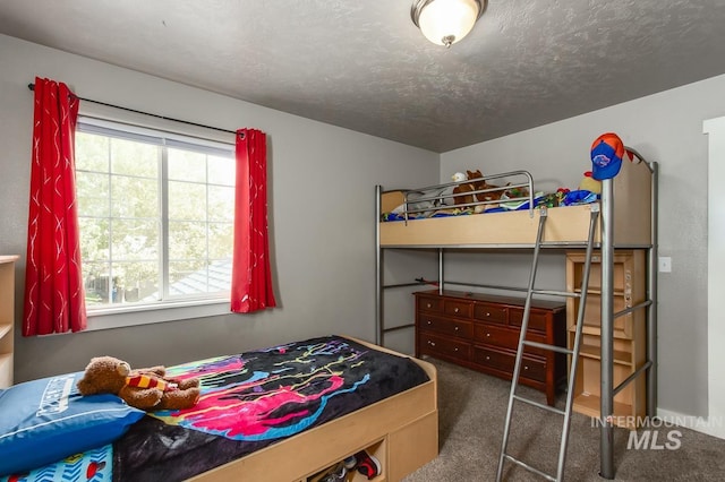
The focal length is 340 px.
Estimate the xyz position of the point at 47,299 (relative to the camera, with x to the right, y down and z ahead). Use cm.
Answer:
(-171, 32, 186)

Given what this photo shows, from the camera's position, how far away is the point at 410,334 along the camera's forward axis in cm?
388

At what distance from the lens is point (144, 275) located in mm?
2318

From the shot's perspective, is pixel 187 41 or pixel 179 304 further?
pixel 179 304

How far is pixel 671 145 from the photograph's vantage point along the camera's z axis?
2.46 meters

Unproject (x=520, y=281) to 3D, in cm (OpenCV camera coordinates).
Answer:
(157, 40, 341)

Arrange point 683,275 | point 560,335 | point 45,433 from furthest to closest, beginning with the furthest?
point 560,335 → point 683,275 → point 45,433

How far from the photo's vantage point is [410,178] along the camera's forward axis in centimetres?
384

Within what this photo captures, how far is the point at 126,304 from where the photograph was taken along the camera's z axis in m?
2.22

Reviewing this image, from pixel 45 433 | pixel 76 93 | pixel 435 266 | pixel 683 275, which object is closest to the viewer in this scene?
pixel 45 433

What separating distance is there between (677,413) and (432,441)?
6.16ft

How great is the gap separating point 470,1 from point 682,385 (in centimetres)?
288

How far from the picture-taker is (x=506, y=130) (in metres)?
3.34

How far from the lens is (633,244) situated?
2.19 m

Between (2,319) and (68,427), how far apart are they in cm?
99

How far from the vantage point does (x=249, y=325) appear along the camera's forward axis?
2688 mm

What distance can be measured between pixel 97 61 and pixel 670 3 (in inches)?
121

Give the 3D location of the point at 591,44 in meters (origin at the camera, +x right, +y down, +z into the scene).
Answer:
(1.27, -1.09, 1.90)

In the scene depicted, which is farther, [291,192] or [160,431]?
[291,192]

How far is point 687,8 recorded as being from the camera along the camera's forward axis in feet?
5.28

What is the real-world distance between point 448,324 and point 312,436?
2243mm

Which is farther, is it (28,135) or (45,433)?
(28,135)

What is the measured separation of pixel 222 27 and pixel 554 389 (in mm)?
3341
